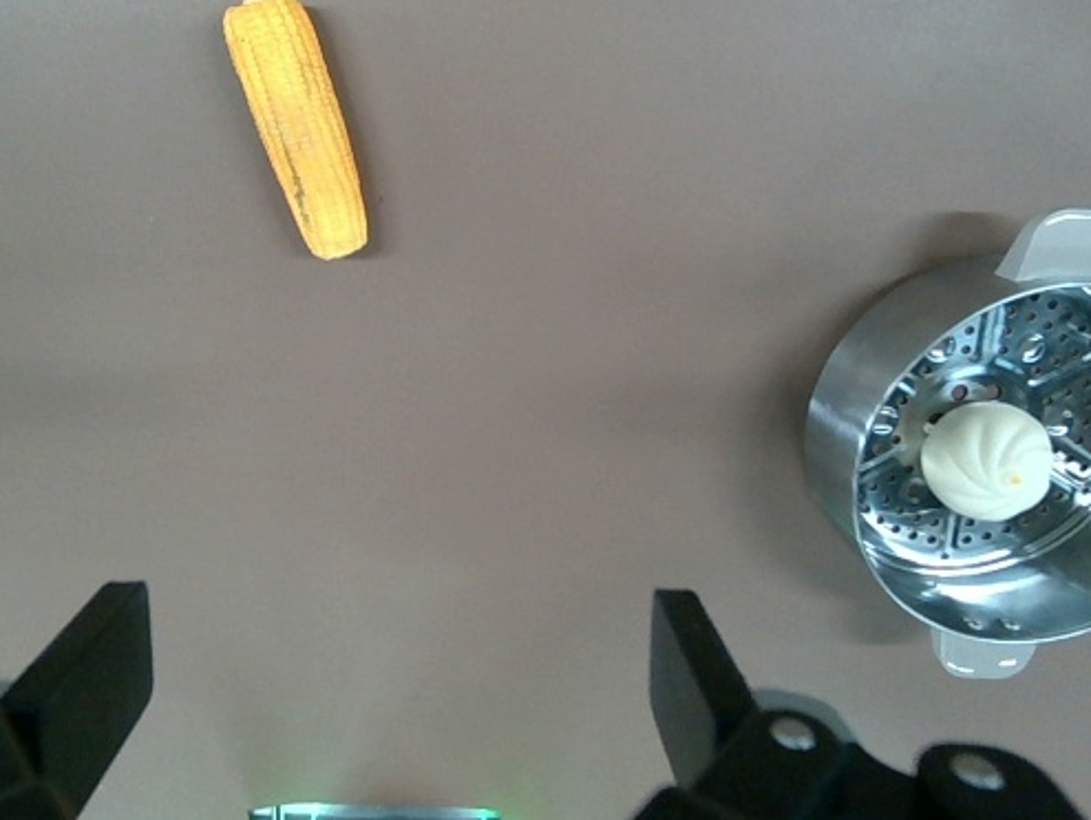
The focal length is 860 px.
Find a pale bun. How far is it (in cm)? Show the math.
Pixel: (986, 460)
Edges: (987, 401), (987, 520)
Size in pixels = 520 − 401 = 119 px
Actual size ≈ 7.6 cm
Distance from the camera = focal length × actual size ÷ size in pixels = 860 × 7.6 ÷ 119 = 54.9 cm
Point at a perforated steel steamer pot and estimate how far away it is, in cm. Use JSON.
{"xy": [846, 427], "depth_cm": 51.8}
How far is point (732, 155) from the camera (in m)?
0.532
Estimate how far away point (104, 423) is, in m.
0.578
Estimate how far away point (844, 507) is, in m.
0.527
